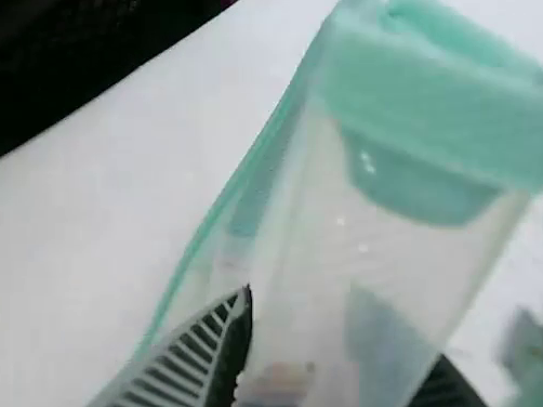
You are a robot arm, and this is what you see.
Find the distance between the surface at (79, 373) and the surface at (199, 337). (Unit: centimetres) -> 13.6 centimetres.
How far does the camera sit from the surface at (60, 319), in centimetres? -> 23.1 centimetres.
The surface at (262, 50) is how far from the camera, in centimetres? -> 28.4 centimetres.
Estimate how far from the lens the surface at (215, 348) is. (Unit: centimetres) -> 10.6 centimetres.
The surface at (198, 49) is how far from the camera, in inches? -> 11.5 inches.
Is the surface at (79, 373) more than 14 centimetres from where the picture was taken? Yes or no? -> Yes.
